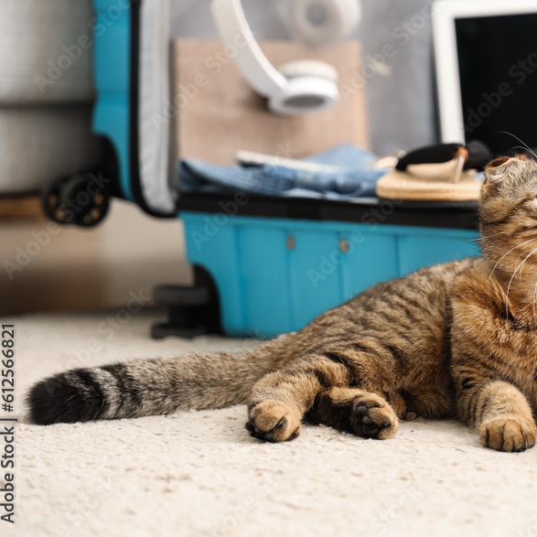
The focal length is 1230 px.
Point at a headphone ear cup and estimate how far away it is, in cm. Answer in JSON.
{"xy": [325, 11], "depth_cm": 144.0}
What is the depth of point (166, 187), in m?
1.321
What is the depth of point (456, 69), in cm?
130.3
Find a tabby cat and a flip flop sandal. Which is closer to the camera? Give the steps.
Tabby cat: pixel (436, 338), depth ≈ 94.7 cm
Flip flop sandal: pixel (436, 174), depth ≈ 109.7 cm
Comparison: 94.7 < 109.7
Closer to the camera: tabby cat
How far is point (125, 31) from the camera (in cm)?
130.5
